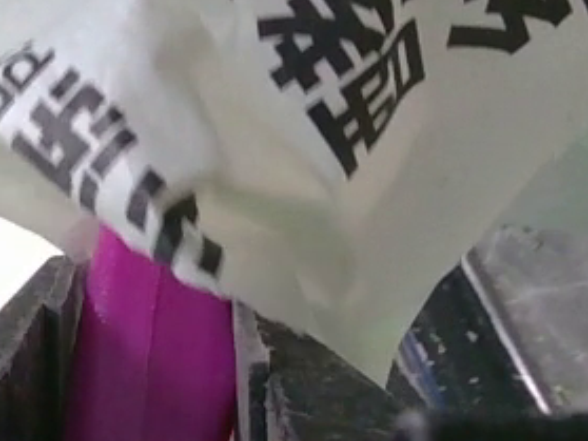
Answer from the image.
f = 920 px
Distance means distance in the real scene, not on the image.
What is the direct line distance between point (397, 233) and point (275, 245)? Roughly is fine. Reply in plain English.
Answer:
The Euclidean distance from point (397, 233) to point (275, 245) measures 21 mm.
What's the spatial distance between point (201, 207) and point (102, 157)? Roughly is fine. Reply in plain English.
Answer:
A straight line from point (201, 207) to point (102, 157) would be 14 mm long.
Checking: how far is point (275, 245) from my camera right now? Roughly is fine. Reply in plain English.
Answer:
In camera coordinates, point (275, 245) has a depth of 119 mm.
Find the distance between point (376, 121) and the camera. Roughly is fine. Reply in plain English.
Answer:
The estimated depth of point (376, 121) from the camera is 122 mm.
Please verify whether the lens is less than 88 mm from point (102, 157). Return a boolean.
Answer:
False
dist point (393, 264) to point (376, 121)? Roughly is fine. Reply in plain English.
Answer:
In the real scene, point (393, 264) and point (376, 121) are separated by 22 mm, point to point.
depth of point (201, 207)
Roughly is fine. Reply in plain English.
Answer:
Measured from the camera, point (201, 207) is 114 mm away.
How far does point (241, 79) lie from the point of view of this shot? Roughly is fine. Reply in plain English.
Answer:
The estimated depth of point (241, 79) from the camera is 114 mm.
